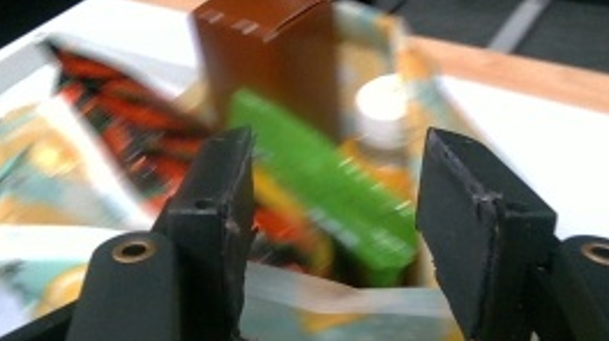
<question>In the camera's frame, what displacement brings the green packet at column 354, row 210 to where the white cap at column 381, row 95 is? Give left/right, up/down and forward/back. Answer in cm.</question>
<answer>1.3 to the right, 4.7 up, 1.2 forward</answer>
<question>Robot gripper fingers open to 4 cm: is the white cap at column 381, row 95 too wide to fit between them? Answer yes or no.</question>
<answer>no</answer>
